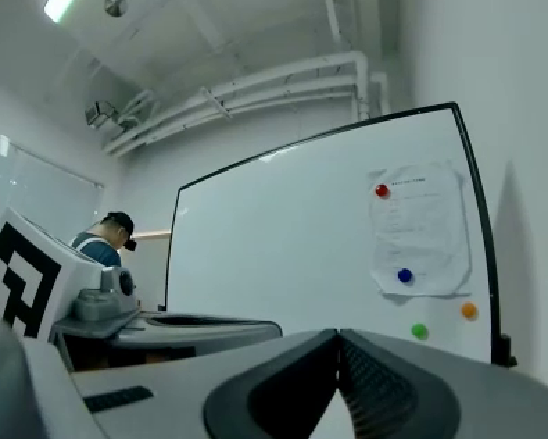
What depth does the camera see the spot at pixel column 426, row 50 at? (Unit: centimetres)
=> ~85.0cm
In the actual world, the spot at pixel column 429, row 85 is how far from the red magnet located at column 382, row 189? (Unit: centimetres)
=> ~109.3cm
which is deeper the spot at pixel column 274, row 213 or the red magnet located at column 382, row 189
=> the spot at pixel column 274, row 213
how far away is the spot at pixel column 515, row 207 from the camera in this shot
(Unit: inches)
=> ~13.0in
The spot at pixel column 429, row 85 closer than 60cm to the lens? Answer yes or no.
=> no
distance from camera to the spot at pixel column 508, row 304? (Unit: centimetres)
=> ~33.4cm
